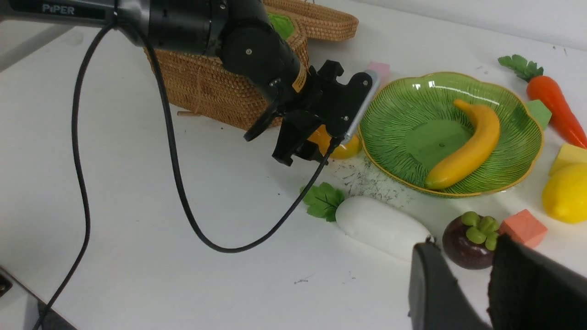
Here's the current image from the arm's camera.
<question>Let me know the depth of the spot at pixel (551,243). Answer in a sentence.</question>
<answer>From the lens, the spot at pixel (551,243) is about 0.507 meters away.</answer>
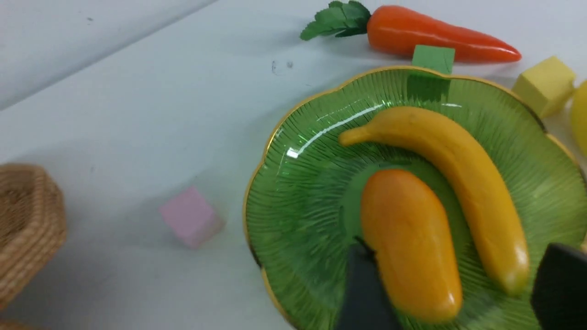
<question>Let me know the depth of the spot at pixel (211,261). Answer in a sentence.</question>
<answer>From the lens, the spot at pixel (211,261) is about 0.350 meters away.</answer>
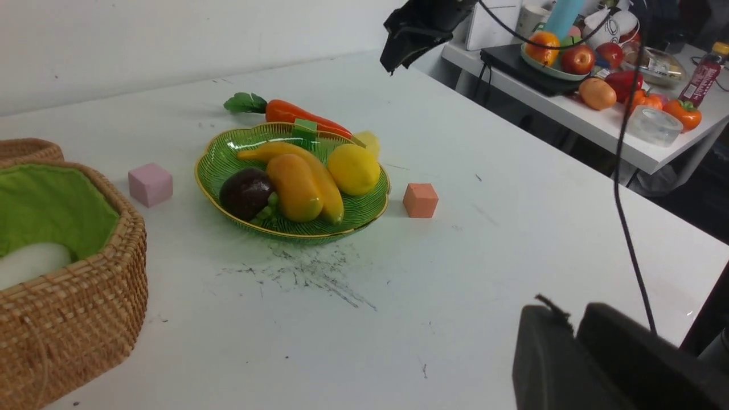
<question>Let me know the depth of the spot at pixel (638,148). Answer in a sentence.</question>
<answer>From the lens, the spot at pixel (638,148) is about 1.112 meters away.</answer>
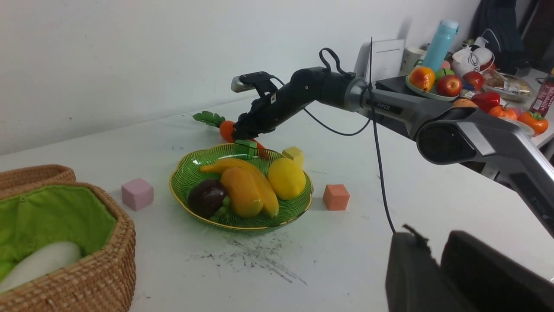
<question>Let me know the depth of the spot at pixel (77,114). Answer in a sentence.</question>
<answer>From the lens, the spot at pixel (77,114) is about 0.792 meters away.</answer>
